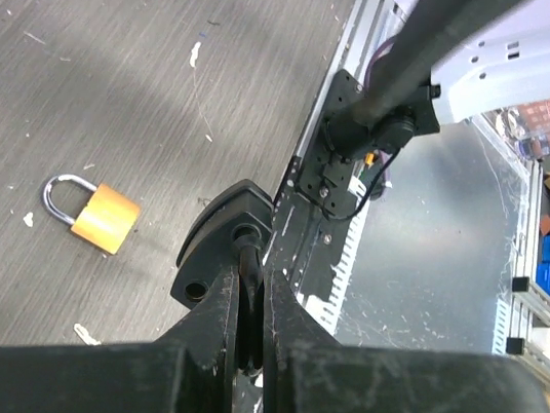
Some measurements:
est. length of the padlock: 2.9 inches
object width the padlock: 1.7 inches
